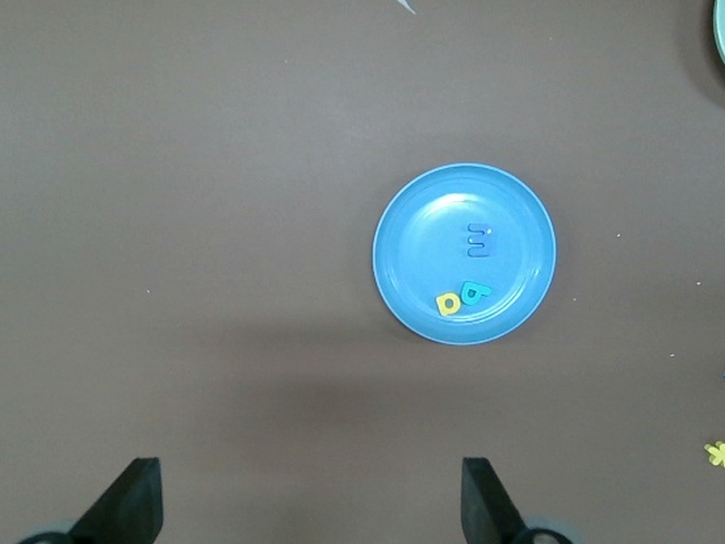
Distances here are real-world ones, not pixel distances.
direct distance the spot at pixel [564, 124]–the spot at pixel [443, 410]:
35 centimeters
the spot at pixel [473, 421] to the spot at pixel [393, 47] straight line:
43 centimeters
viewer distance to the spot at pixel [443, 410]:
60 centimeters
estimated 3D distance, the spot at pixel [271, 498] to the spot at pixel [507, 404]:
31 centimeters
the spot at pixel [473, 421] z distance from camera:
60 centimeters
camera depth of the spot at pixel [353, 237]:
57 centimeters
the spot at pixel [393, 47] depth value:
55 centimeters
